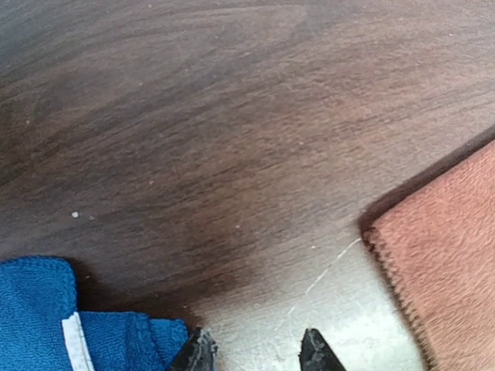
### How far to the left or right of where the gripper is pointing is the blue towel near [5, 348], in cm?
10.5 cm left

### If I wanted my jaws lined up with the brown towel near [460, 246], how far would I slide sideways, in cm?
10.5 cm right

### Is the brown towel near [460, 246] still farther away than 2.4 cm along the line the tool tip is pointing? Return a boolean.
True

